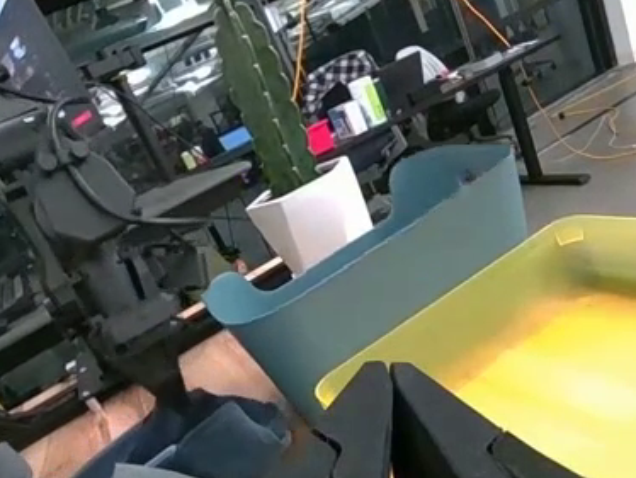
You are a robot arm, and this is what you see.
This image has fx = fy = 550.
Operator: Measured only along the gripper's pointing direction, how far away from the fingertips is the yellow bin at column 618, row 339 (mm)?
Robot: Approx. 256 millimeters.
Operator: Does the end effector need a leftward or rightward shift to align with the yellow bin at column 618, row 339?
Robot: Right.
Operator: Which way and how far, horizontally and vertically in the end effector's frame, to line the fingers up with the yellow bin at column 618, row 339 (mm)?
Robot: Right: 183 millimeters, then down: 113 millimeters.
